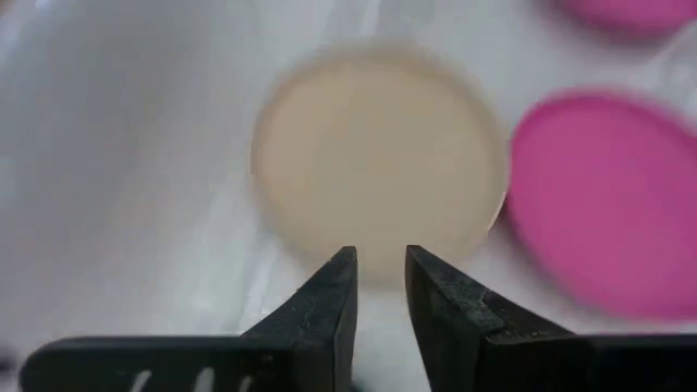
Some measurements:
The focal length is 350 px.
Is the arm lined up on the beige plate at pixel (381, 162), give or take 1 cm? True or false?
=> False
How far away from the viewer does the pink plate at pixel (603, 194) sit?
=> Roughly 29.3 cm
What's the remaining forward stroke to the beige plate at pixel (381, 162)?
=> Roughly 18.5 cm
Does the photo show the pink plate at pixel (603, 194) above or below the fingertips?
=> Above
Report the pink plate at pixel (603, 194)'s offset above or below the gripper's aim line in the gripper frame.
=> Down: 4.0 cm
